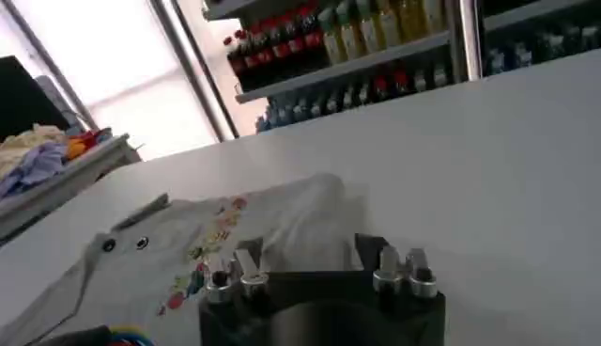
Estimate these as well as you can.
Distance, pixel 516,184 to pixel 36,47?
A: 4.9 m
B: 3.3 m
B
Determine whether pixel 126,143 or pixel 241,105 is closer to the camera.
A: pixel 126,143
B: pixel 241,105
A
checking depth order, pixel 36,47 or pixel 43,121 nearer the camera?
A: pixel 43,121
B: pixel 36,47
A
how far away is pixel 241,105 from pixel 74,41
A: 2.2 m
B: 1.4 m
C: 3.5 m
B
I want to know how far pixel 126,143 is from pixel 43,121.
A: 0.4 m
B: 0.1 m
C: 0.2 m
A
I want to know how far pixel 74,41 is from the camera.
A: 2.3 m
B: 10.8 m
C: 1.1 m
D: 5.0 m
A
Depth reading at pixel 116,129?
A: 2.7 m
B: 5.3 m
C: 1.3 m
A
